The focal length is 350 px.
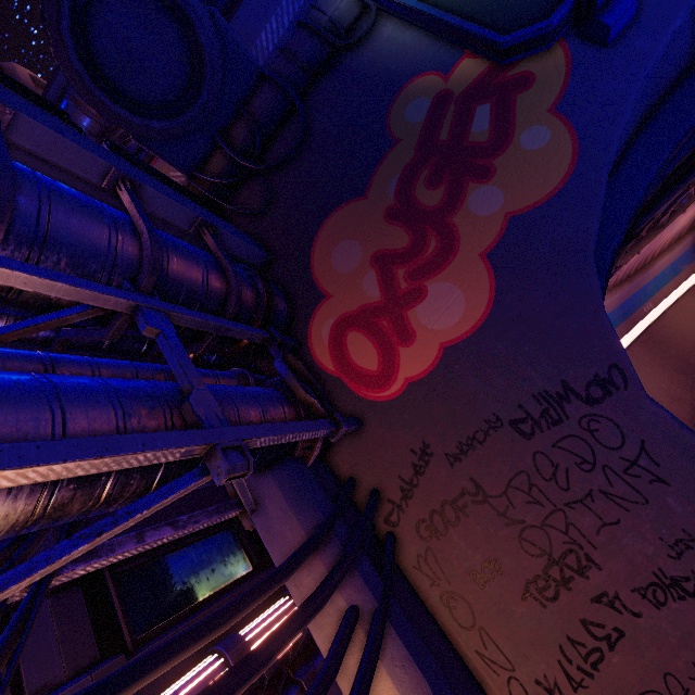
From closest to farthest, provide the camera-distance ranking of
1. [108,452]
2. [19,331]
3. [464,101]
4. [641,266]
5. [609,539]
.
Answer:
1. [108,452]
2. [19,331]
3. [609,539]
4. [464,101]
5. [641,266]

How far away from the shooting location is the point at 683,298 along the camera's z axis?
32000 millimetres

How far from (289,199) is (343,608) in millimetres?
7917

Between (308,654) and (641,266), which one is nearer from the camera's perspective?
(308,654)

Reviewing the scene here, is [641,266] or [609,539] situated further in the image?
[641,266]

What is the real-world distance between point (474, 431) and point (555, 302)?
7.83 ft

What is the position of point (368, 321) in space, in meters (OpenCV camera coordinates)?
(0.41, -0.50, 6.80)

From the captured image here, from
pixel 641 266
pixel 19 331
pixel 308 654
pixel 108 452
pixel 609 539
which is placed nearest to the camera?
pixel 108 452

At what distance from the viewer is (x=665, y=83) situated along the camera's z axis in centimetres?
661

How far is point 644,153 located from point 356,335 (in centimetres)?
717

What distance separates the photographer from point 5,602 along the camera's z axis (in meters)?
3.02

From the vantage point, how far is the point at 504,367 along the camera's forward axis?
18.3ft

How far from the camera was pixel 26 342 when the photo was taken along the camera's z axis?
5.16m

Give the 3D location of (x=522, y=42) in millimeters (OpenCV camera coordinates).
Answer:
(2809, -4879, 5566)

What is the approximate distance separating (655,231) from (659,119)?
8662 mm

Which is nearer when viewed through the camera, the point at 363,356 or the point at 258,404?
the point at 258,404

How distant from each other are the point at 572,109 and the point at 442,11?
2900 millimetres

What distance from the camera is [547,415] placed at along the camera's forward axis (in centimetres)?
522

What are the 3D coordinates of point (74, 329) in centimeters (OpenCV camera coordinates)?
(-402, -26, 511)

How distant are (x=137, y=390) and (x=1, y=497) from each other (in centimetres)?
132

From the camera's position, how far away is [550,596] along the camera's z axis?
4.89 m

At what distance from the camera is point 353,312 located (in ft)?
22.9

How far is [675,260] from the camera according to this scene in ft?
106
